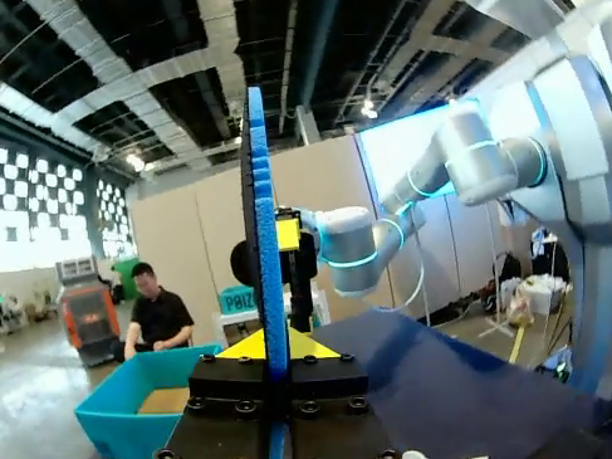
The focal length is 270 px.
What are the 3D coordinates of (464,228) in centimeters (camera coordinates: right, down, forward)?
(161.5, -1.0, 235.9)

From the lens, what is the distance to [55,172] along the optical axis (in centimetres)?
401.9

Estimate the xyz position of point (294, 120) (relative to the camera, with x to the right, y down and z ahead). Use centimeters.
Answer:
(-26.0, -288.3, 660.1)

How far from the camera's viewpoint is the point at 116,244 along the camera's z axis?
19.361 feet

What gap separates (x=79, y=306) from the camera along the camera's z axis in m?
2.438

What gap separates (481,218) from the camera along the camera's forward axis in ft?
7.772

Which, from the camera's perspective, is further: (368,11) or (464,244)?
(368,11)

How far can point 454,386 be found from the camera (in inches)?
16.99

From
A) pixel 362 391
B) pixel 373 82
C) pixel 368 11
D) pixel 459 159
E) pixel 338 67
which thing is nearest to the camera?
pixel 362 391

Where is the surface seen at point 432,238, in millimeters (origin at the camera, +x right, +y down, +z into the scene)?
(1222, 85, 2347)

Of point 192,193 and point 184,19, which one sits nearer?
point 192,193

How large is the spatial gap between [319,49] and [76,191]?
657.2 cm

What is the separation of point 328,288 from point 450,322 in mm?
1262

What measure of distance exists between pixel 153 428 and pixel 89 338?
3532 mm

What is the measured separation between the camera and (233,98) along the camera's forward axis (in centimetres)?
505.4

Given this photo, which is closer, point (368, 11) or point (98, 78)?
point (98, 78)

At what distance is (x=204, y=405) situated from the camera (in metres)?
0.065

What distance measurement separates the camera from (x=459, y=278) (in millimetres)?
2368

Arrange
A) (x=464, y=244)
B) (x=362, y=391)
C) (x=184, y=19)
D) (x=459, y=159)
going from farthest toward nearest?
(x=184, y=19)
(x=464, y=244)
(x=459, y=159)
(x=362, y=391)

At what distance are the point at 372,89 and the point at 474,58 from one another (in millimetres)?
2895

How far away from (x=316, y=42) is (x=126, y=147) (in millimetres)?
5146

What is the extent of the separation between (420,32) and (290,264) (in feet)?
18.587

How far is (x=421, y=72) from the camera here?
17.034ft
